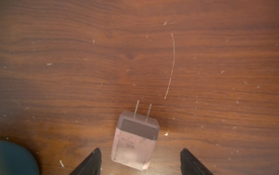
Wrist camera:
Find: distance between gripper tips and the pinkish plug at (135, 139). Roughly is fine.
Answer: 1cm
